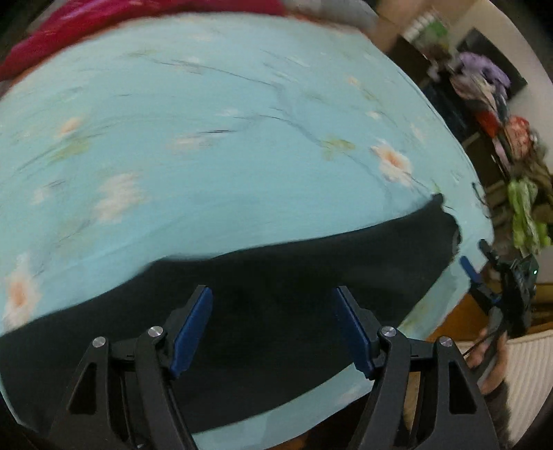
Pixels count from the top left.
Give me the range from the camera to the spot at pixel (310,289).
The distance between the lens and the spot at pixel (310,289) is 19.2 cm.
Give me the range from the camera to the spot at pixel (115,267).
The distance between the lens and the spot at pixel (115,267) is 16.6 cm.
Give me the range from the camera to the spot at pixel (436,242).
The distance between the lens and the spot at pixel (436,242) is 26.2 cm.
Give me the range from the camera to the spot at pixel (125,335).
The distance between the lens and the spot at pixel (125,335) is 13.2 cm.
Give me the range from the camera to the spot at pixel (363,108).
The distance between the lens and the spot at pixel (363,108) is 35.2 cm.
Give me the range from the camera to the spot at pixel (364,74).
The distance between the lens and the spot at pixel (364,74) is 42.6 cm.
